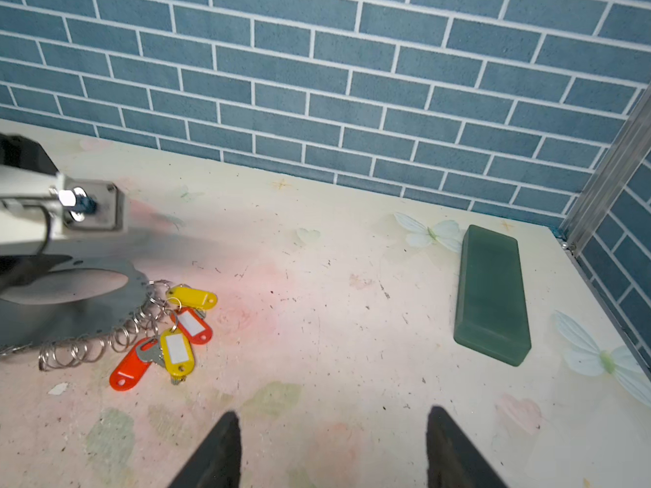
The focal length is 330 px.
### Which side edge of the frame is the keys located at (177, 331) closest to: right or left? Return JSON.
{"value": "left"}

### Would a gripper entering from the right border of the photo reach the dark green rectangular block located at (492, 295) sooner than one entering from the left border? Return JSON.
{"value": "yes"}

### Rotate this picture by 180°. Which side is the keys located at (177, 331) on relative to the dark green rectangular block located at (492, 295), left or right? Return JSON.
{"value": "right"}

